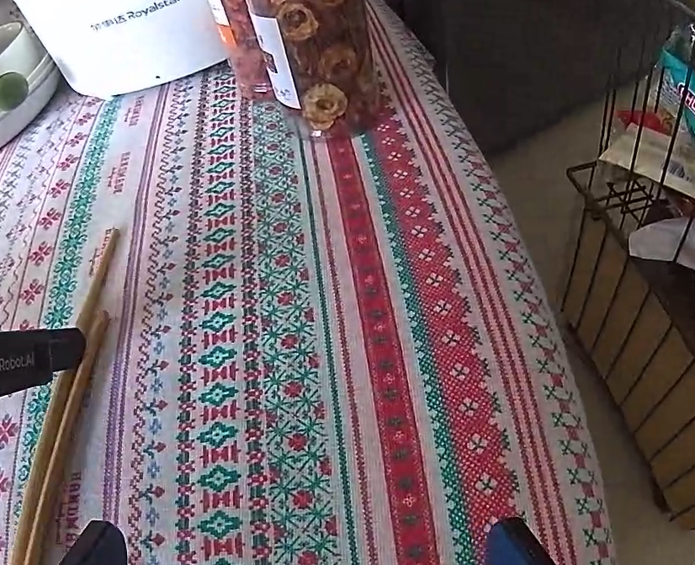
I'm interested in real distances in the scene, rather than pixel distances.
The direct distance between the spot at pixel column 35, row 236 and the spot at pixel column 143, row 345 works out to 0.133 meters.
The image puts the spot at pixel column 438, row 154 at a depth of 0.266 meters.
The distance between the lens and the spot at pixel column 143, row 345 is 0.219 meters.
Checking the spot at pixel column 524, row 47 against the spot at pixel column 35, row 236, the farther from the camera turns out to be the spot at pixel column 524, row 47.
